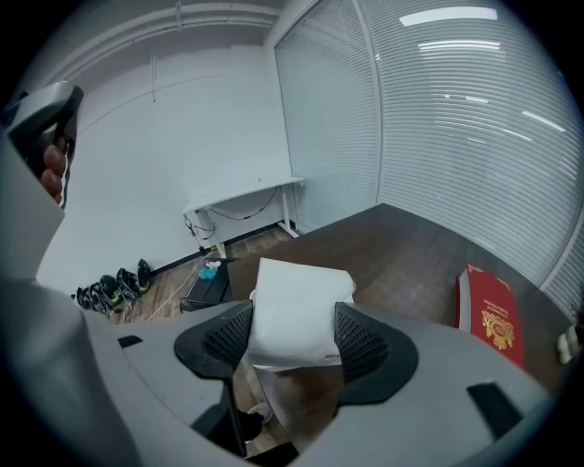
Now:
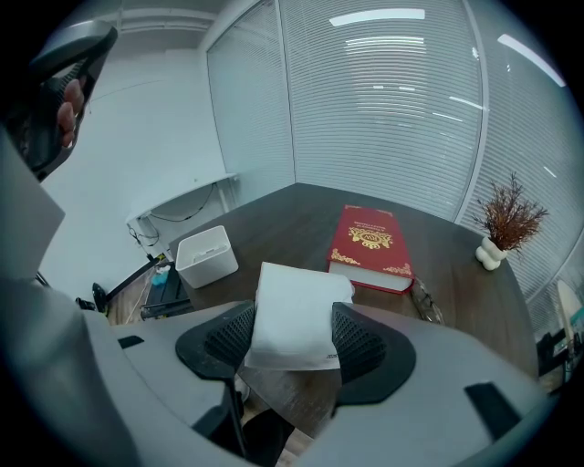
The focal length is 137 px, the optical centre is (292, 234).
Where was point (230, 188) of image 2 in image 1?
[293, 193]
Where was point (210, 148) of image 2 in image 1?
[277, 149]
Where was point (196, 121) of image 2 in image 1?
[264, 120]
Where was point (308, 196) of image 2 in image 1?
[405, 228]
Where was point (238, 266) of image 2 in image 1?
hidden
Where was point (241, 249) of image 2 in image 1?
hidden
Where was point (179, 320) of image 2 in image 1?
on the gripper
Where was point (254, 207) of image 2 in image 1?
[339, 234]
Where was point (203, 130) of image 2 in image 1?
[271, 130]
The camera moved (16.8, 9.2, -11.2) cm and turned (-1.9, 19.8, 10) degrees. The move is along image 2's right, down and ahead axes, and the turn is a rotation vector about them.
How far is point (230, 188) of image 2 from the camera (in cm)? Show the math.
Match in image 1: (293, 193)
Lens distortion: small
Corrected for the turn = (293, 193) rotated by (1.9, -19.8, -10) degrees = (235, 190)
Parallax in x = 235 − 230 = 5 px, too small to triangulate
Estimated depth ≈ 170.7 cm
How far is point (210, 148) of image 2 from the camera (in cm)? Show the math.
Match in image 1: (277, 149)
Lens distortion: too large to triangulate
Estimated depth ≈ 132.4 cm
